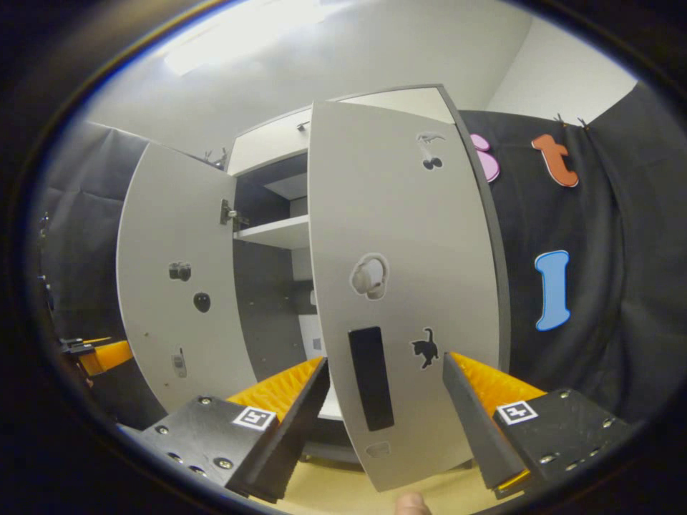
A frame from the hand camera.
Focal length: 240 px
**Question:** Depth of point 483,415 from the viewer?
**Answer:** 6.1 cm

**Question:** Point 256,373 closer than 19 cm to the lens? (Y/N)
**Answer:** N

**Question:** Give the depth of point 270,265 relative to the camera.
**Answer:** 56.8 cm

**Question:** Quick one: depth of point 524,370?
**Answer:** 54.5 cm

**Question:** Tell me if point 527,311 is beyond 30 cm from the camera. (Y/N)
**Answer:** Y

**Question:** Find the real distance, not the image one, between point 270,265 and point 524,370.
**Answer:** 93.8 cm

